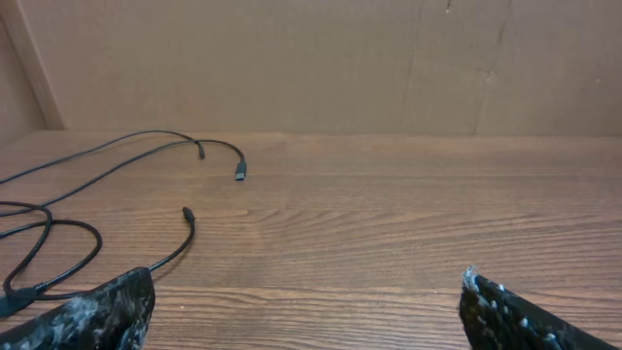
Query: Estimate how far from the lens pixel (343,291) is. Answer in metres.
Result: 0.297
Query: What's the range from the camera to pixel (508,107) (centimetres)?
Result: 58.7
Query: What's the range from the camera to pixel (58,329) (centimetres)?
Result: 6.0
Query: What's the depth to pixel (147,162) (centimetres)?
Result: 51.1
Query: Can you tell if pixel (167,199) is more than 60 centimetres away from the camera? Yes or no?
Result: No.
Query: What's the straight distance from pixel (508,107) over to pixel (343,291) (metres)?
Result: 0.505
